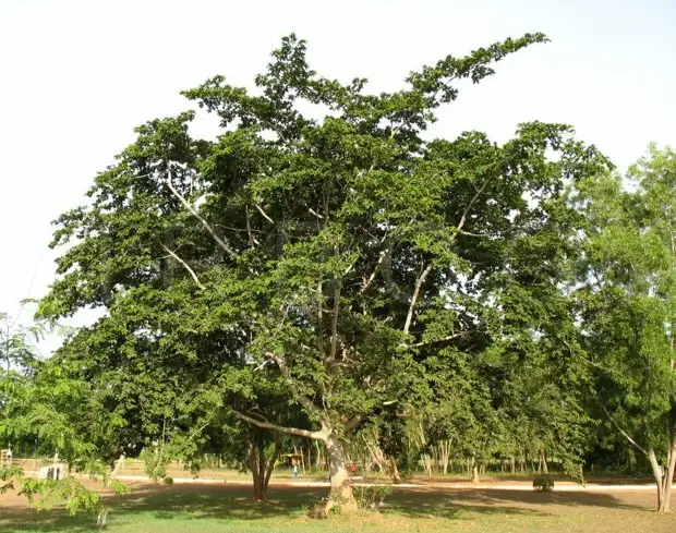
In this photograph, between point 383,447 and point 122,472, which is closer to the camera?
point 383,447

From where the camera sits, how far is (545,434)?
62.5 feet

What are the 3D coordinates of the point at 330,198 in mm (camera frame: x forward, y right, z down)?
(19016, -213, -2033)

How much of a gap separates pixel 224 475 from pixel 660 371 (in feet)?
136

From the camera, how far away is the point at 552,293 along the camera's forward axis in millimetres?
19000

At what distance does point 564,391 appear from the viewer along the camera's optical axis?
65.9ft

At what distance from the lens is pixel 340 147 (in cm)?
1722

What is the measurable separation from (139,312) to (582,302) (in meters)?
13.7

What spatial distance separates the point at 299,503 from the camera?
25.7 metres

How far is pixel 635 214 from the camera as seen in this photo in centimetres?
2538

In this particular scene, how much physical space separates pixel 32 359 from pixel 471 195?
493 inches

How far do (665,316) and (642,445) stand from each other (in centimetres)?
546

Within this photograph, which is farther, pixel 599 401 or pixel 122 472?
pixel 122 472

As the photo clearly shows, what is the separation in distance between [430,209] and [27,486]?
11171 millimetres

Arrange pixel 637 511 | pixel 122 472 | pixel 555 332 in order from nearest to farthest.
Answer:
pixel 555 332
pixel 637 511
pixel 122 472

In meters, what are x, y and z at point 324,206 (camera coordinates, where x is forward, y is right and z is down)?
(19.14, -0.41, -1.82)

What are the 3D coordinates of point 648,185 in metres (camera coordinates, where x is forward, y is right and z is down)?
(25.41, 12.47, -3.24)

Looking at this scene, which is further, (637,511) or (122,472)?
(122,472)

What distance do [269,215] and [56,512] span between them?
12876 millimetres

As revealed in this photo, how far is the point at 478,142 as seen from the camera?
61.4 ft

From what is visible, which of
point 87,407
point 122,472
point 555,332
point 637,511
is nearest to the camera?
point 87,407

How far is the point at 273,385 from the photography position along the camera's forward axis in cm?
1742

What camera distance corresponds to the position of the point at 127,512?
849 inches
